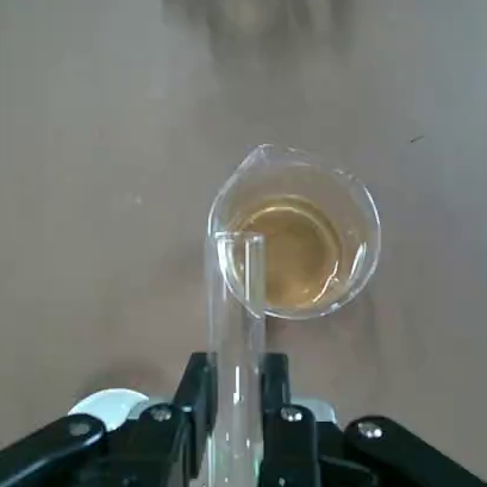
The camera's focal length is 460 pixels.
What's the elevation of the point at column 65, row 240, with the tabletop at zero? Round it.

0 centimetres

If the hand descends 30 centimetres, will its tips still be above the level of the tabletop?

no

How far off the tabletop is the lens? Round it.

30 centimetres

